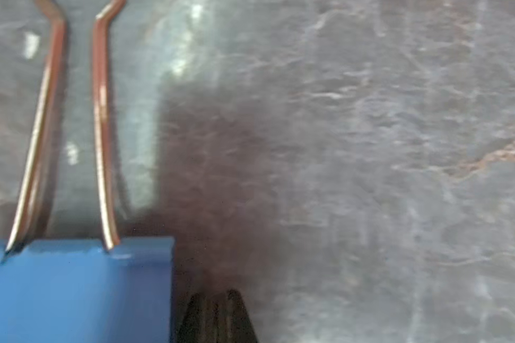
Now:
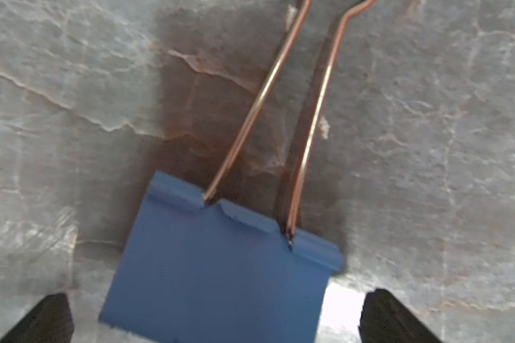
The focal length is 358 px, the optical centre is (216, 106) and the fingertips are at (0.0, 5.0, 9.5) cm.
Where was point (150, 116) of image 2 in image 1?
out of view
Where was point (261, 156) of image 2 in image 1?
[6, 184]
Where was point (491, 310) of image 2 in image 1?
out of view
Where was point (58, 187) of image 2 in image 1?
out of view
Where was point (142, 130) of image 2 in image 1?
out of view
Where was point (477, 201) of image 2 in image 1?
[241, 227]
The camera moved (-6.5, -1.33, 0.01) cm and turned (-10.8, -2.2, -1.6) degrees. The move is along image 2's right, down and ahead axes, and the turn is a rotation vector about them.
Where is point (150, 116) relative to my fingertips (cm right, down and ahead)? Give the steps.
In image 1: out of view, so can't triangulate
Depth by eye ≈ 9.6 cm
Right of the camera = (x - centre x) * depth / focal length = (150 - 216) * 9.6 / 358 = -1.8 cm
Down from the camera = (y - centre y) * depth / focal length = (116 - 106) * 9.6 / 358 = 0.3 cm
Offset = (right, down, depth) - fingertips = (-1.8, 0.3, 9.6) - (0.0, 5.0, 9.5) = (-1.8, -4.7, 0.1) cm
Would closing now pinch that exact spot? no
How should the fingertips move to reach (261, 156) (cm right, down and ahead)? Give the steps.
In image 1: (6, 184)
Lens distortion: small
Without the rotation = (6, 184) rotated by (10.8, 2.2, 1.6) degrees = (27, 109)
Disparity in x = 27 - 261 = -234 px
Pixels from centre = 27 - 216 = -189 px
Depth = (focal length * move right - pixels from centre * move ahead) / disparity = (358 * (-6.5) - (-189) * 0.01) / (-234) = (-2327 - (-1.89)) / (-234) = -2325.11 / (-234) = 9.9 cm
Right of the camera = (x - centre x) * depth / focal length = (261 - 216) * 9.9 / 358 = 1.2 cm
Down from the camera = (y - centre y) * depth / focal length = (156 - 106) * 9.9 / 358 = 1.4 cm
Offset = (right, down, depth) - fingertips = (1.2, 1.4, 9.9) - (0.0, 5.0, 9.5) = (1.2, -3.6, 0.4) cm
Would closing now pinch that exact spot? no
